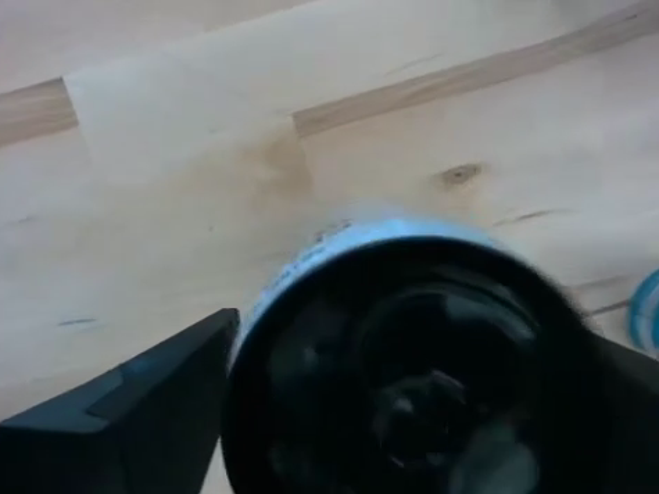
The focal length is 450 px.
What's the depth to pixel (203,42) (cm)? Roughly 21 centimeters from the viewpoint.
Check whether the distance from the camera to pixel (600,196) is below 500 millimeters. yes
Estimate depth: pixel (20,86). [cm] Pixel (20,86) sits about 21 centimeters away.
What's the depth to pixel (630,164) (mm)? Maybe 207 millimeters.
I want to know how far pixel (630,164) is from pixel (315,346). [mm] Somewhere around 200 millimeters.
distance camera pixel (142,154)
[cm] Somewhere near 21 centimeters.
